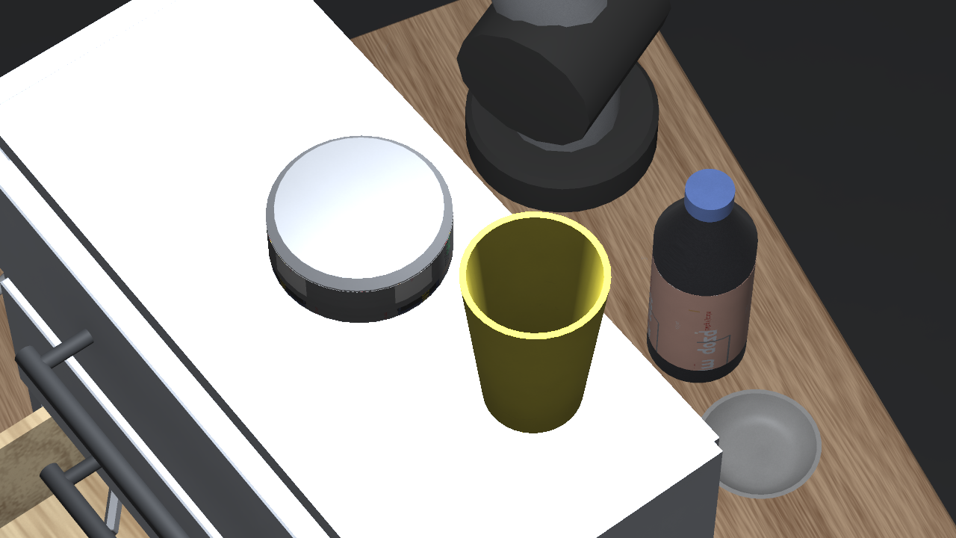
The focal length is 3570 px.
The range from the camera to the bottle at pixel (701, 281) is 2.2 m.
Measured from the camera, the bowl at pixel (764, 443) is 2.2 m away.
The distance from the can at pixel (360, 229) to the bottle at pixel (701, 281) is 0.6 m.
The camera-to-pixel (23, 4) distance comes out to 3.6 m.
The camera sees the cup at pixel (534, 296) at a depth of 1.6 m.
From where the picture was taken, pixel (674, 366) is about 2.3 m away.
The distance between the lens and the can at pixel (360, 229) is 1.6 m.
